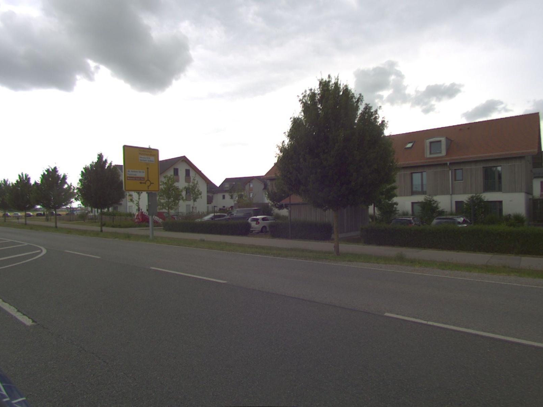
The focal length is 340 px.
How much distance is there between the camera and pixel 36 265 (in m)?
9.12

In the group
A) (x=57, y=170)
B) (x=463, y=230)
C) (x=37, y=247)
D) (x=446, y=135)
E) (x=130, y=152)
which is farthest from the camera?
(x=57, y=170)

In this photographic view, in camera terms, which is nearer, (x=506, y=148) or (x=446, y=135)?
(x=506, y=148)

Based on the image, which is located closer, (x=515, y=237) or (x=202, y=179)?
(x=515, y=237)

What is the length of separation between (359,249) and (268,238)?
8540 mm

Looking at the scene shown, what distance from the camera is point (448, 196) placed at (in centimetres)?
3155

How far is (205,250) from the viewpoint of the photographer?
1393 cm

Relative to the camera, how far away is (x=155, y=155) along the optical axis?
22288mm

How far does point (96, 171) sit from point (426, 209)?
29071 millimetres

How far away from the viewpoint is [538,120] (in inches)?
1199

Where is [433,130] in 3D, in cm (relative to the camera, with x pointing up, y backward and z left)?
(766, -3696, -1738)

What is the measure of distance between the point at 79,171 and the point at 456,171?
33.5m

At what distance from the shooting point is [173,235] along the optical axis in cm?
2885

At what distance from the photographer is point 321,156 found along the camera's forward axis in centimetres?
1278

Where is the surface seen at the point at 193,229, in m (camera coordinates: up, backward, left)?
(-2.28, -29.97, 6.95)

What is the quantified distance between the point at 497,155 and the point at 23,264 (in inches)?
1279

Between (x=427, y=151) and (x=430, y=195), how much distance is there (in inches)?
160

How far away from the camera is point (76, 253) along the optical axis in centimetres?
1184

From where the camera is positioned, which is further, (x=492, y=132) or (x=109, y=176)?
(x=492, y=132)

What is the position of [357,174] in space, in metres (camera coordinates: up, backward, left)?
(1.08, -12.93, -3.26)

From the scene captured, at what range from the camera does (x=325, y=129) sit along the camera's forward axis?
41.9 ft

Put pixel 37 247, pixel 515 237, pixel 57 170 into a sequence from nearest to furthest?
1. pixel 37 247
2. pixel 515 237
3. pixel 57 170

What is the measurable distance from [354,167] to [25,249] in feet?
43.5
